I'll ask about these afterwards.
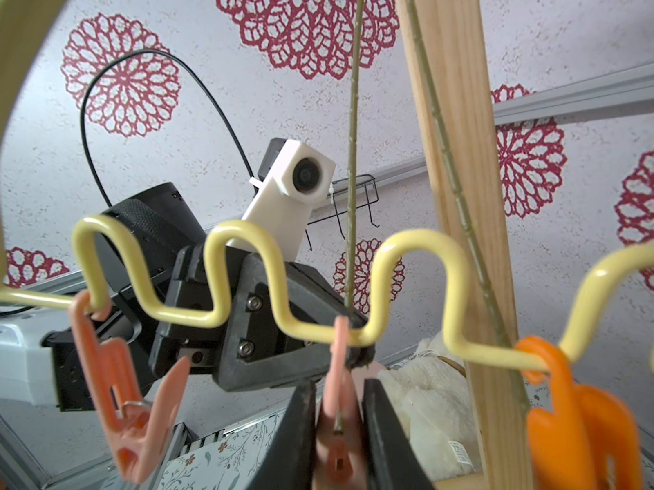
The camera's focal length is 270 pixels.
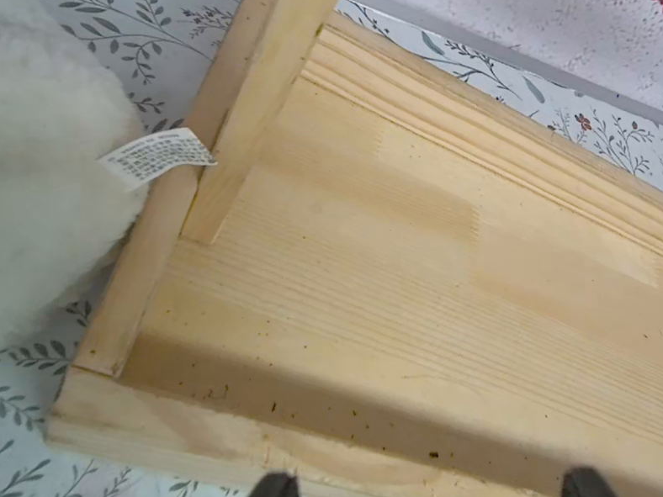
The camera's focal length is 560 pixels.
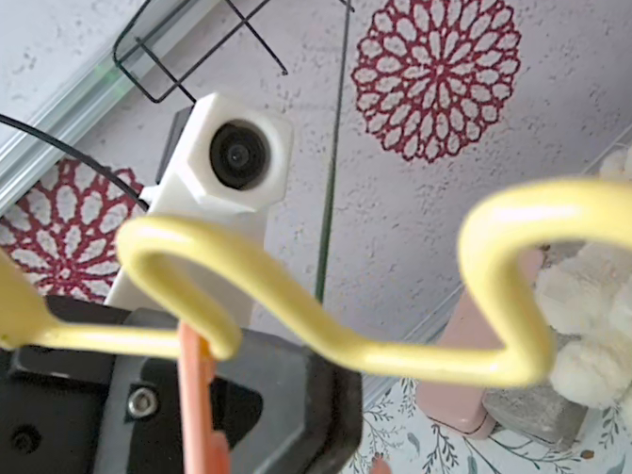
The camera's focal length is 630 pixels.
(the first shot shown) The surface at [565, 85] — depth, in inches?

Depth: 12.0 inches.

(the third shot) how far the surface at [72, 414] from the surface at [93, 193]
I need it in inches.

It's about 15.7 inches.

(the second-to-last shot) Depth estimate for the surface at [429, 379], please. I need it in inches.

That's 12.3 inches.

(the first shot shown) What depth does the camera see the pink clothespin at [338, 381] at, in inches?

It's 3.2 inches away.

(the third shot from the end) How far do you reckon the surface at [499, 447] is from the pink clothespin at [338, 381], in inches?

The distance is about 11.8 inches.

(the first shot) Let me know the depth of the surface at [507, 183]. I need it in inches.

Depth: 18.7 inches.

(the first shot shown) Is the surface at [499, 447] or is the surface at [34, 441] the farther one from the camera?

The surface at [34, 441] lies farther out.

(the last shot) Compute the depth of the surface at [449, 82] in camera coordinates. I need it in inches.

It's about 22.9 inches away.

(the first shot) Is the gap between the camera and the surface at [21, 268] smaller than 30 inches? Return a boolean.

true

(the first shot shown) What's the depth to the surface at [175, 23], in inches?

Depth: 17.8 inches.

